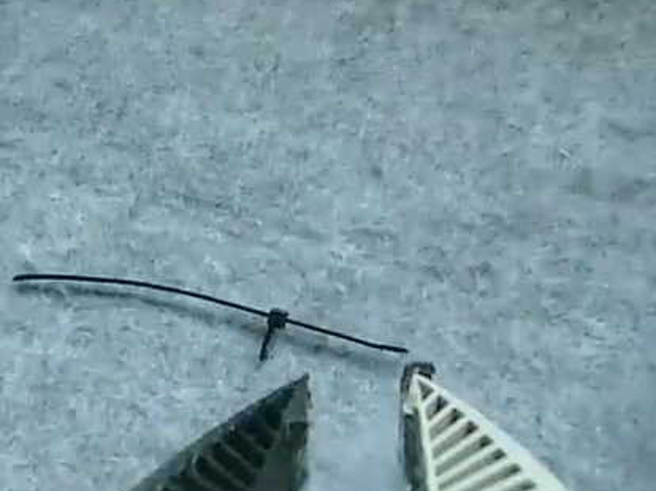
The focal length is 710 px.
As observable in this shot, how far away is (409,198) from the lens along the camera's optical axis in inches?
7.78

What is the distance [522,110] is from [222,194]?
88 millimetres

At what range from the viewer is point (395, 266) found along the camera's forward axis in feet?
0.624

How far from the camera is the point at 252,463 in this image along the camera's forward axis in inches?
4.43

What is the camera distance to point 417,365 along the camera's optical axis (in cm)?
17.6

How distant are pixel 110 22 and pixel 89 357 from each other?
0.109 meters

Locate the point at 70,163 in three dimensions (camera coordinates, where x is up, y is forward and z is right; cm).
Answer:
(2.4, 21.3, -7.6)

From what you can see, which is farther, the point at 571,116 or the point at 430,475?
the point at 571,116

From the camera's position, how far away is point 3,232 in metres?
0.207

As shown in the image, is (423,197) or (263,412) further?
(423,197)

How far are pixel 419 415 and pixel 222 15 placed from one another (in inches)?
6.08

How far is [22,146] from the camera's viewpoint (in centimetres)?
21.7

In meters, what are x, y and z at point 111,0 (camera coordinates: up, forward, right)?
(0.078, 0.236, -0.069)

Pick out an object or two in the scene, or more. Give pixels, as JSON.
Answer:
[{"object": "black cable tie", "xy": [278, 319]}]

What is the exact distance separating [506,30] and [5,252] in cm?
15.8

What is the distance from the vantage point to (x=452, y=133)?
204mm

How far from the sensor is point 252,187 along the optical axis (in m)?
0.204

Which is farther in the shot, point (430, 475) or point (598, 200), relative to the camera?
point (598, 200)
